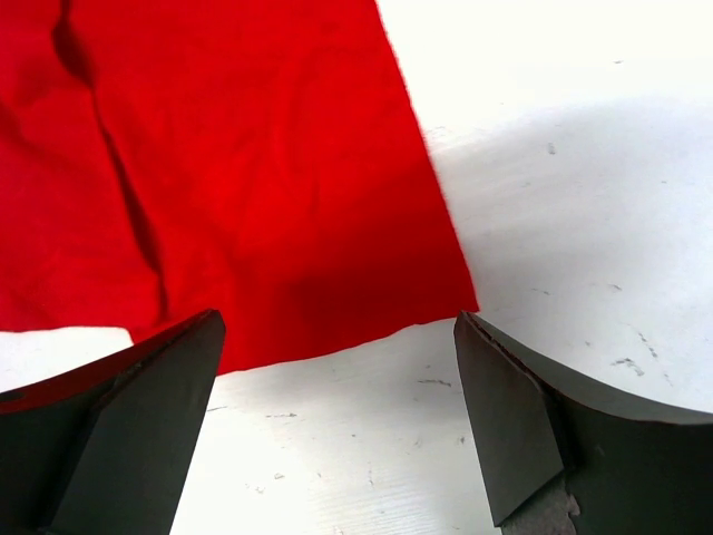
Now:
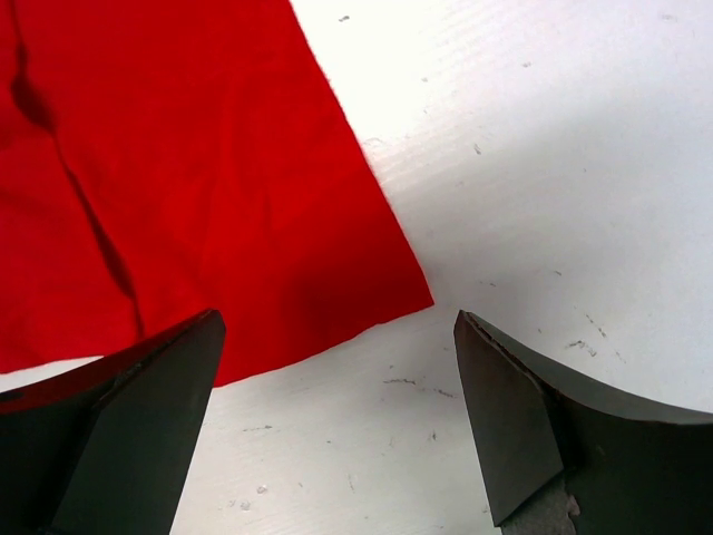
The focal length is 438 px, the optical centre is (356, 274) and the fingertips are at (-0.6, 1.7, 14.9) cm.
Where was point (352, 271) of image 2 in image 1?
[397, 267]
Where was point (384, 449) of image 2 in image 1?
[410, 448]
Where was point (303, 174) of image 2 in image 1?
[357, 159]
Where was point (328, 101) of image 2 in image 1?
[394, 84]
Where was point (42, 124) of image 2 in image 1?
[81, 77]
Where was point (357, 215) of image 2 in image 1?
[408, 209]
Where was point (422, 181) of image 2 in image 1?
[486, 178]
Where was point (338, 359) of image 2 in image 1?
[373, 354]
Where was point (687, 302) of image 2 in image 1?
out of view
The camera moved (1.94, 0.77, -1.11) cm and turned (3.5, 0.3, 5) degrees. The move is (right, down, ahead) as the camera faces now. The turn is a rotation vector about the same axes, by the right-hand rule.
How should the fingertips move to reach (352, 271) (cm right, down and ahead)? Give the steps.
Same point in image 1: (397, 267)
Lens distortion: small
Corrected for the turn = (397, 267) rotated by (-3.5, -0.3, -5) degrees = (395, 290)
Parallax in x = 395 - 352 = 43 px
Pixels from centre = 395 - 356 = 39 px
Depth = (focal length · move right - pixels from centre · move ahead) / parallax = (438 · 1.94 - 39 · (-1.11)) / 43 = (849.72 - (-43.29)) / 43 = 893.01 / 43 = 20.8 cm
Right of the camera = (x - centre x) · depth / focal length = (352 - 356) · 20.8 / 438 = -0.2 cm
Down from the camera = (y - centre y) · depth / focal length = (271 - 274) · 20.8 / 438 = -0.1 cm
Offset = (right, down, depth) - fingertips = (-0.2, -0.1, 20.8) - (-0.6, 1.7, 14.9) = (0.4, -1.8, 5.9) cm
Between the fingers? no
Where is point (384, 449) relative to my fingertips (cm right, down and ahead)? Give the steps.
Same point in image 1: (410, 448)
Lens distortion: small
Corrected for the turn = (410, 448) rotated by (-3.5, -0.3, -5) degrees = (426, 474)
Parallax in x = 426 - 384 = 42 px
Pixels from centre = 426 - 356 = 70 px
Depth = (focal length · move right - pixels from centre · move ahead) / parallax = (438 · 1.94 - 70 · (-1.11)) / 42 = (849.72 - (-77.7)) / 42 = 927.42 / 42 = 22.1 cm
Right of the camera = (x - centre x) · depth / focal length = (384 - 356) · 22.1 / 438 = 1.4 cm
Down from the camera = (y - centre y) · depth / focal length = (449 - 274) · 22.1 / 438 = 8.8 cm
Offset = (right, down, depth) - fingertips = (1.4, 8.8, 22.1) - (-0.6, 1.7, 14.9) = (2.0, 7.1, 7.2) cm
Between the fingers? no
